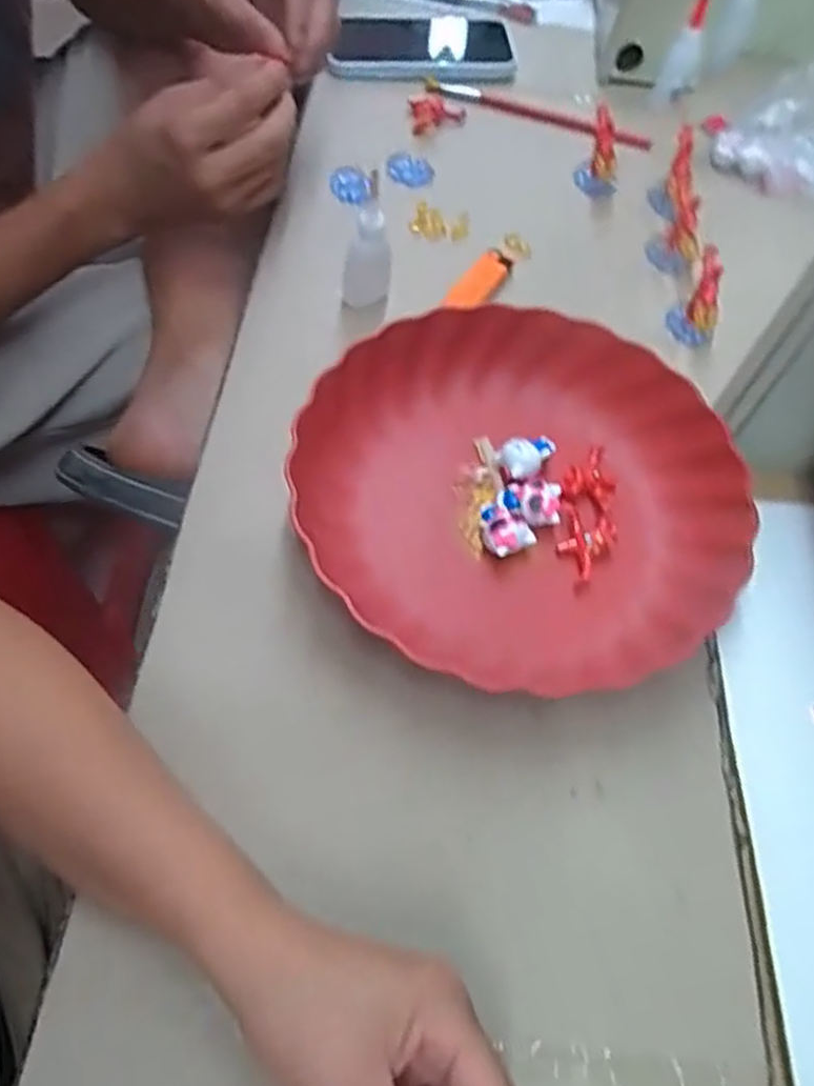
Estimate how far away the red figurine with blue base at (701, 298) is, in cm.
51.9
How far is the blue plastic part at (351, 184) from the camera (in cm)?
59.3
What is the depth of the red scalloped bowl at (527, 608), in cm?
43.3
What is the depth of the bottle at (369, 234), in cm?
49.2
